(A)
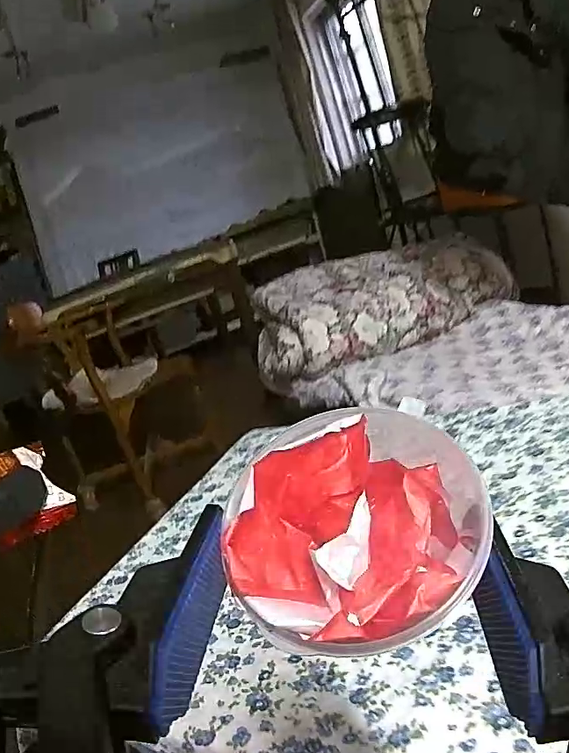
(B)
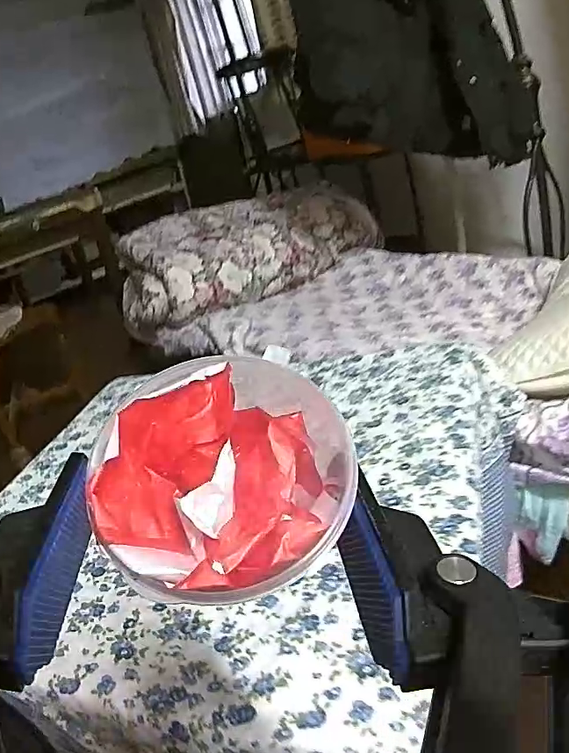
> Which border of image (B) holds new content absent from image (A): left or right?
right
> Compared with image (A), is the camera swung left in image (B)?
no
